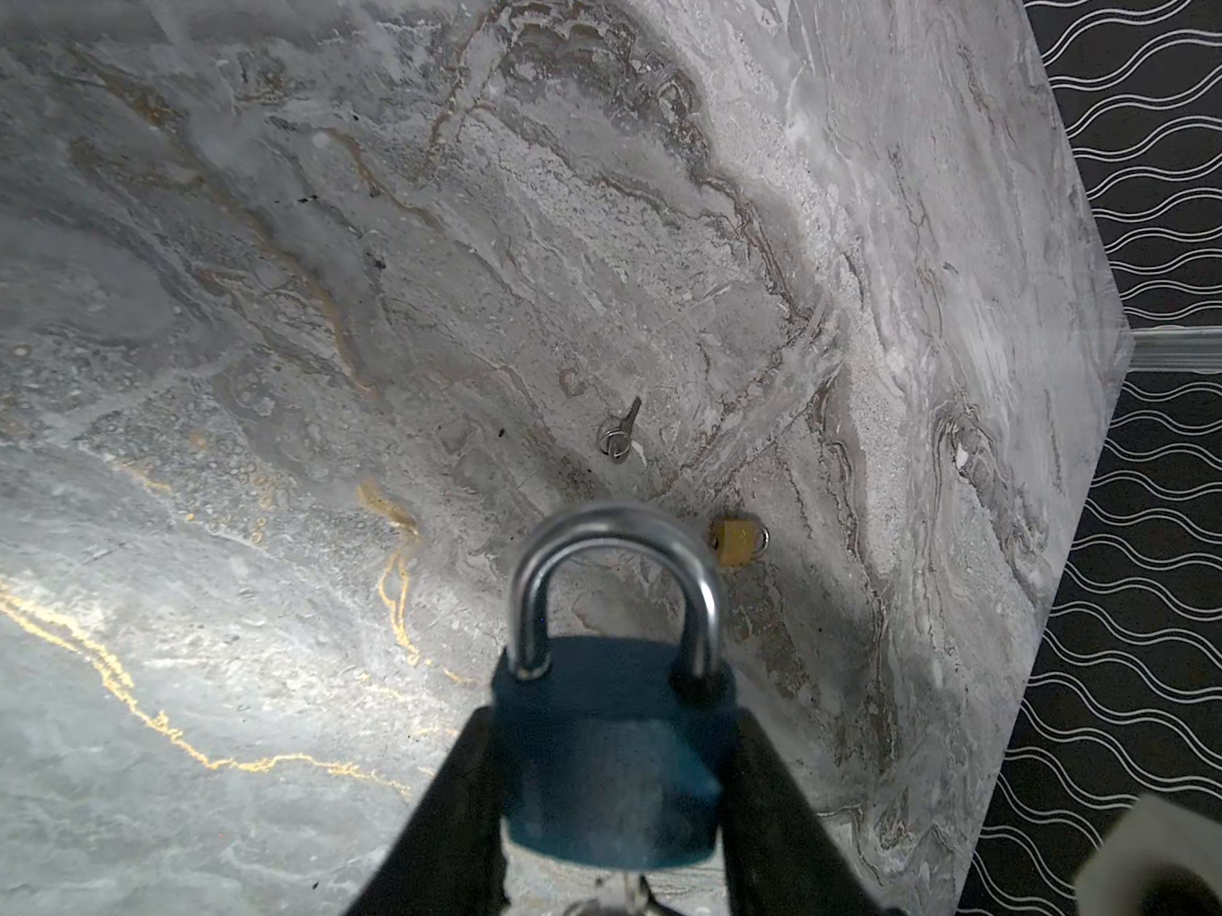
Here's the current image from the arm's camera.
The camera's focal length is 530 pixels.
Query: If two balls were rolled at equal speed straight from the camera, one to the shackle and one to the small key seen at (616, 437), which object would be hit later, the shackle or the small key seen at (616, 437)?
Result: The small key
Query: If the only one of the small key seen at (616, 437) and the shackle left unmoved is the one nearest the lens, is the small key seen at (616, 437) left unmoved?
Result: No
